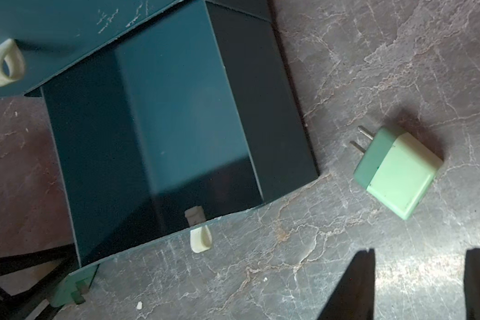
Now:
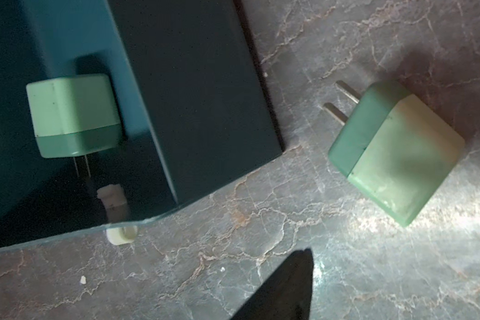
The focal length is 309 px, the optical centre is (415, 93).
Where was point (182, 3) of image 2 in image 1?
[261, 80]
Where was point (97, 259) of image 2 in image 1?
[155, 284]
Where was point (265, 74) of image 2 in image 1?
[306, 124]
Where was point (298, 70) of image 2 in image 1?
[330, 121]
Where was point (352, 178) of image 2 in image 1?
[369, 189]
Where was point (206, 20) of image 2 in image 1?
[273, 90]
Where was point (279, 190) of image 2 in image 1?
[313, 209]
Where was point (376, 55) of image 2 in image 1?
[383, 108]
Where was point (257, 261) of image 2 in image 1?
[294, 268]
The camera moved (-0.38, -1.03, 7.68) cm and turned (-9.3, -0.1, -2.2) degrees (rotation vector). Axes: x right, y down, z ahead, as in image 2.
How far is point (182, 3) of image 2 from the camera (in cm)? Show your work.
Match in image 1: (261, 80)
Lens distortion: small, but non-square pixels can throw off triangulation
Depth ≈ 13.7 cm
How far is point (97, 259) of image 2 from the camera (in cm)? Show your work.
Match in image 1: (155, 284)
Lens distortion: small, but non-square pixels can throw off triangulation
Depth ≈ 24.2 cm
